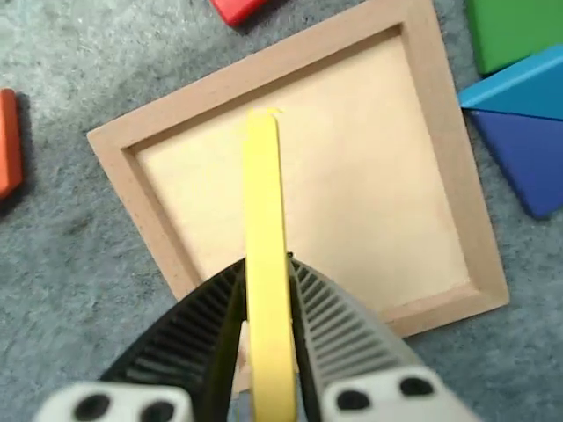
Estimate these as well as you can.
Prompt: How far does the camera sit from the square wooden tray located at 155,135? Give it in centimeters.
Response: Roughly 14.3 centimeters.

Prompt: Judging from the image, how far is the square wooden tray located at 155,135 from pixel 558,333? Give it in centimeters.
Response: Roughly 18.1 centimeters.

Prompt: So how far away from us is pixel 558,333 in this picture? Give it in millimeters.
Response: Roughly 166 millimeters.

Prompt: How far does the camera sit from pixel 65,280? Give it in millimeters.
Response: Roughly 167 millimeters.

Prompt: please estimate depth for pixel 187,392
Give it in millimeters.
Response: Roughly 78 millimeters.

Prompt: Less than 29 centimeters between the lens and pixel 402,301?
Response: Yes.

